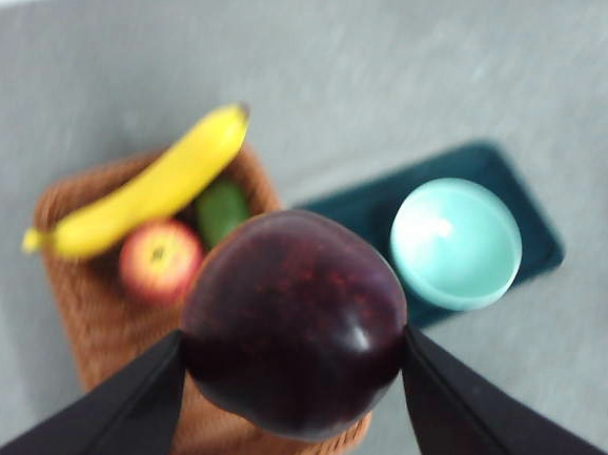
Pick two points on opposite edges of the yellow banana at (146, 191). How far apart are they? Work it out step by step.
Real span ≈ 18.7 cm
Edges: (52, 252), (248, 127)
Span in pixels = √((248 - 52)² + (252 - 127)²) = 232 px
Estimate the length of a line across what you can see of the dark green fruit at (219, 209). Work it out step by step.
Real span ≈ 5.2 cm
Edges: (197, 228), (241, 191)
Span in pixels = √((241 - 197)² + (228 - 191)²) = 57 px
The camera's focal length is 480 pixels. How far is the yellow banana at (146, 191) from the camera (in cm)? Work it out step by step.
Distance = focal length · real span / span in pixels = 480 · 18.7 / 232 = 38.7 cm
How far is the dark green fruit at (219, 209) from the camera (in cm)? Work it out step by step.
Distance = focal length · real span / span in pixels = 480 · 5.2 / 57 = 43.8 cm
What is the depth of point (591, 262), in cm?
52.1
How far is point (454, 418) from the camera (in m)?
0.09
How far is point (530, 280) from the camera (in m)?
0.51
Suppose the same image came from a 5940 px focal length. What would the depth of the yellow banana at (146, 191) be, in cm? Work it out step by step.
Distance = focal length · real span / span in pixels = 5940 · 18.7 / 232 = 478.8 cm
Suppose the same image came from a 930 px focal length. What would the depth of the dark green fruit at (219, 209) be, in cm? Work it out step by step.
Distance = focal length · real span / span in pixels = 930 · 5.2 / 57 = 84.8 cm
